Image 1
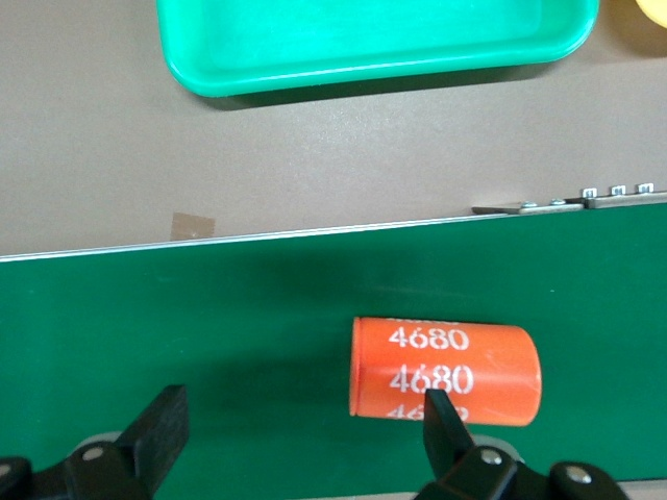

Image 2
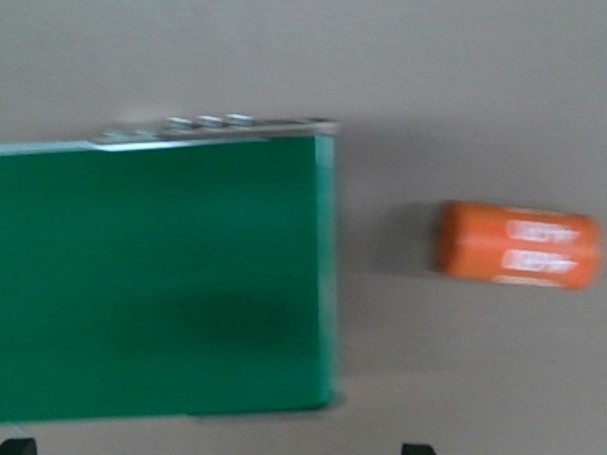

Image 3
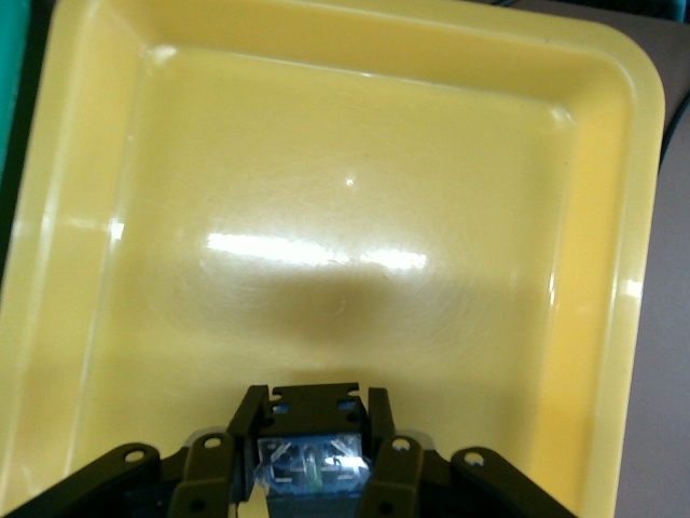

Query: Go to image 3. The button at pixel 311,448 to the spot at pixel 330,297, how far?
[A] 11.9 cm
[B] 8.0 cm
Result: B
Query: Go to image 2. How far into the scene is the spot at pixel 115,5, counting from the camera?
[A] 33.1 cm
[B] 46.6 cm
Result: A
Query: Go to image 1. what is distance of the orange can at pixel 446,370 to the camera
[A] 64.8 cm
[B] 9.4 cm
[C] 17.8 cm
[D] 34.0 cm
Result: C
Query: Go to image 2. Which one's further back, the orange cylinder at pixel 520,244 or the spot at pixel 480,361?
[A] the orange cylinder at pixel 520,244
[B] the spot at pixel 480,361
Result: B
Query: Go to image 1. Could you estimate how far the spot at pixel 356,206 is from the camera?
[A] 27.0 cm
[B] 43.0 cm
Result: A
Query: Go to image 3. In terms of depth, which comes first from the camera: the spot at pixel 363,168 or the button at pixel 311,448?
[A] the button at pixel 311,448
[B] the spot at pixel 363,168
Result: A
